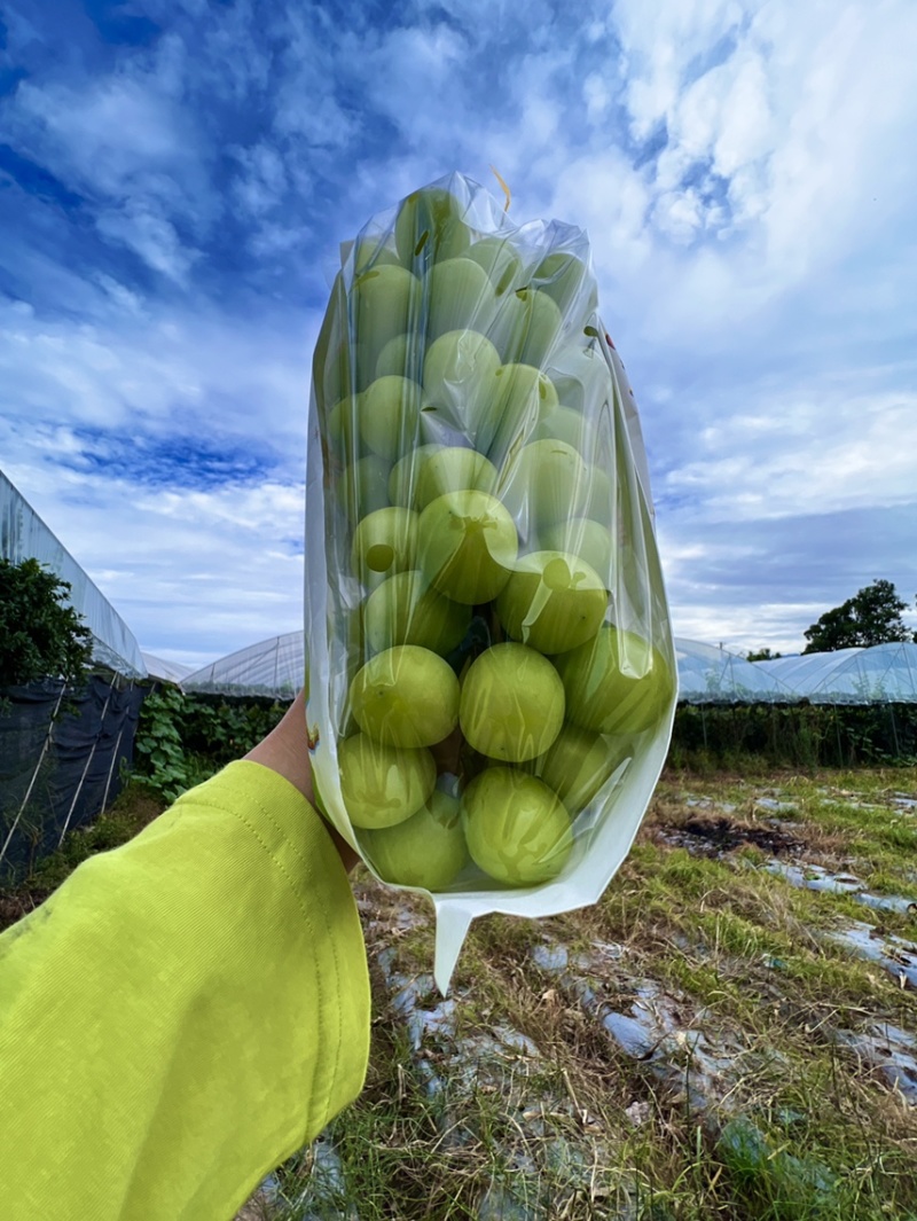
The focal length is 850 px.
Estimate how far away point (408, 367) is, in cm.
26.5
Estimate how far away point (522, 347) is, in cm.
26.8
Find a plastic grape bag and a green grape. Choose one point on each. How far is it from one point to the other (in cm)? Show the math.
Plastic grape bag: pixel (483, 565), depth ≈ 23.4 cm
Green grape: pixel (616, 682), depth ≈ 23.8 cm
Offset across the image ≈ 5.0 cm
Depth offset = 23.8 − 23.4 = 0.4 cm
Straight-line distance = √(offset across the image² + depth offset²) = √(5.0² + 0.4²) = 5.0 cm
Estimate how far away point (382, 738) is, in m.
0.232
